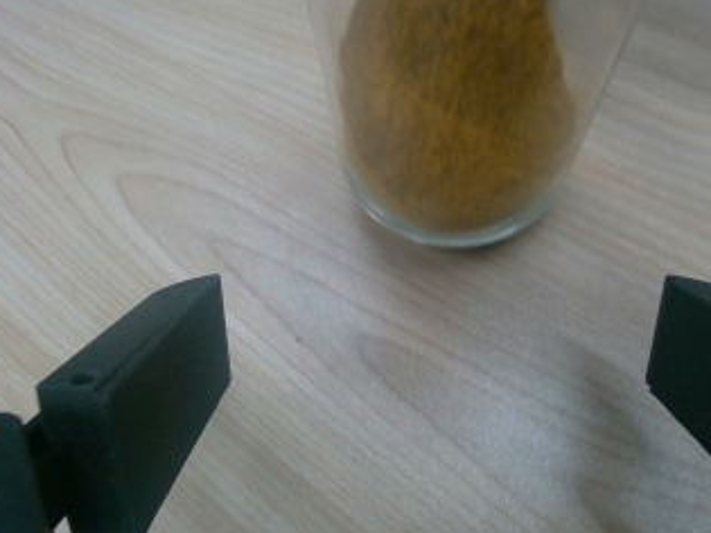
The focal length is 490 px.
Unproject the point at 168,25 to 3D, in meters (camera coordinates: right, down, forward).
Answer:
(-0.066, -0.085, 0.178)

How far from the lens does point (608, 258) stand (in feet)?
0.393

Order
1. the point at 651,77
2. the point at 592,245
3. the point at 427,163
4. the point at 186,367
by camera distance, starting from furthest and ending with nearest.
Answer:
the point at 651,77, the point at 592,245, the point at 427,163, the point at 186,367

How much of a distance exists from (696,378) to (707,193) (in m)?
0.074

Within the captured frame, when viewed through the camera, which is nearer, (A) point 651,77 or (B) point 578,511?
(B) point 578,511

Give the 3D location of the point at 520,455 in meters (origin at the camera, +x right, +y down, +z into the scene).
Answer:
(0.035, 0.040, 0.102)

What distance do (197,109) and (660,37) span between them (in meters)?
0.151

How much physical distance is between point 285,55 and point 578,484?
151 millimetres

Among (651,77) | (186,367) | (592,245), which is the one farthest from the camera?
(651,77)

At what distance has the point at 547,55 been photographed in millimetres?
78

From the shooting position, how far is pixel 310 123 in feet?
0.494

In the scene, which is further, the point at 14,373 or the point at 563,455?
the point at 14,373

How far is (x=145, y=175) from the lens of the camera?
148 mm

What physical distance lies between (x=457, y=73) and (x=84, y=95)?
0.450 ft

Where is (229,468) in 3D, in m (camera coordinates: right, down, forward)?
(-0.027, 0.044, 0.108)

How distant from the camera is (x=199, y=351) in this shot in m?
0.082

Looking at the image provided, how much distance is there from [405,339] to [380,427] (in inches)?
0.83

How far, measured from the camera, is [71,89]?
6.62 inches

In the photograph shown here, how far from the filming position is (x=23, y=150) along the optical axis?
0.517 feet

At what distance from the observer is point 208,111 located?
0.157 m

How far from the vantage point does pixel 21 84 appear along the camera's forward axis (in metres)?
0.171
